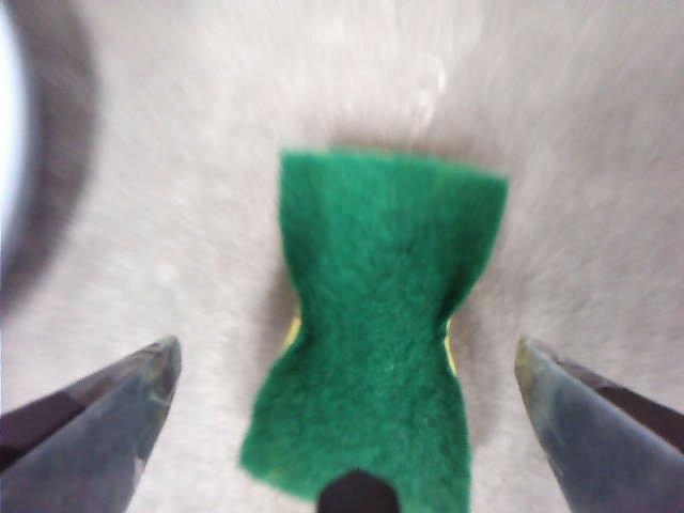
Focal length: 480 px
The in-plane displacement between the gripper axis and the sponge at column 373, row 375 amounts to 0.7 cm right and 0.7 cm down.
